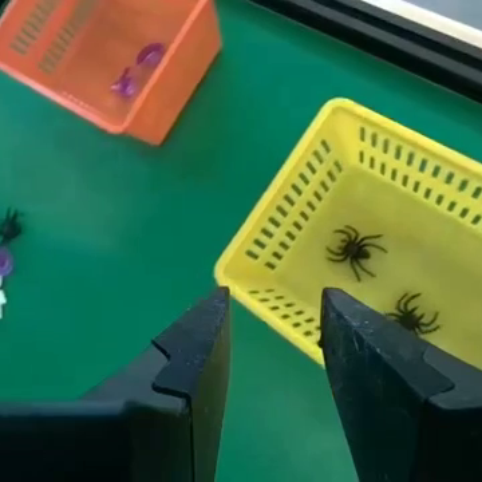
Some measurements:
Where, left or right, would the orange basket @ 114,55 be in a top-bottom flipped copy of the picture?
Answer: left
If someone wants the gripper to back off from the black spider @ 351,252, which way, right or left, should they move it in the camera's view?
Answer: left
